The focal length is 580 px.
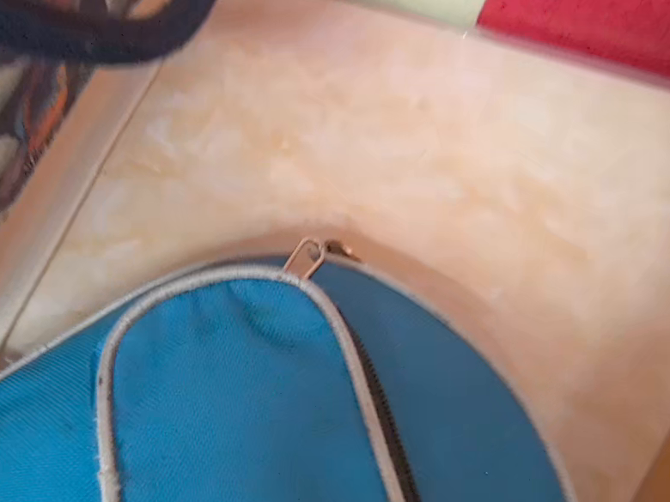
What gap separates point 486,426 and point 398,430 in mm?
25

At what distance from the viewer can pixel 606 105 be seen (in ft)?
0.92

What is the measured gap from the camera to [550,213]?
252 millimetres

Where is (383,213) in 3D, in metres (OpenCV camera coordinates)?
(0.020, -0.014, 0.257)

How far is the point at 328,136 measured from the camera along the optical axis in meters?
0.28

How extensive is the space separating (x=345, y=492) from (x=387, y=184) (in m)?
0.15

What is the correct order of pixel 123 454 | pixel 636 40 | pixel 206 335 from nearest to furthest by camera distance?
pixel 123 454
pixel 206 335
pixel 636 40

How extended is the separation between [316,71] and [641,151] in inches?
5.94

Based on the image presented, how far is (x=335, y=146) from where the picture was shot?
0.28 m

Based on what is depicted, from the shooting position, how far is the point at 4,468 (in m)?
0.15

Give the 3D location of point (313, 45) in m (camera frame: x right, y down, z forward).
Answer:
(-0.014, -0.098, 0.315)

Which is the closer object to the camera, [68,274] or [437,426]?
[437,426]

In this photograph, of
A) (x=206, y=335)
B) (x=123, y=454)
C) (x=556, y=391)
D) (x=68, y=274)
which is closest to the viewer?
(x=123, y=454)

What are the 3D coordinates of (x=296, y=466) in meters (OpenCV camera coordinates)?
(-0.011, 0.055, 0.152)

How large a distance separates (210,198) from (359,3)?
0.14 metres

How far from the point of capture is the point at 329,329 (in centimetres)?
17.6

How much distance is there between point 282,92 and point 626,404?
0.20m

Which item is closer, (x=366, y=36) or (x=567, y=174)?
(x=567, y=174)

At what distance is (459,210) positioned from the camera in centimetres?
25.5

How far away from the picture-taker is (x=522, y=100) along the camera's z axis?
11.21 inches

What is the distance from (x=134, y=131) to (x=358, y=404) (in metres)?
0.20

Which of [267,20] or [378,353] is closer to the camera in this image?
[378,353]

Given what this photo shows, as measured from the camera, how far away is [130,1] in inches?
7.86
